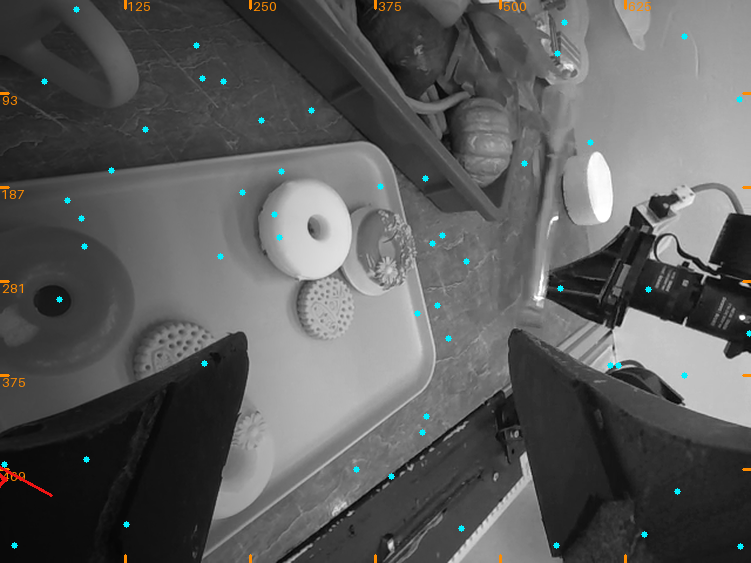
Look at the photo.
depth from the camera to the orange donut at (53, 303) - 20.5 cm
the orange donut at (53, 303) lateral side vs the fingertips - left
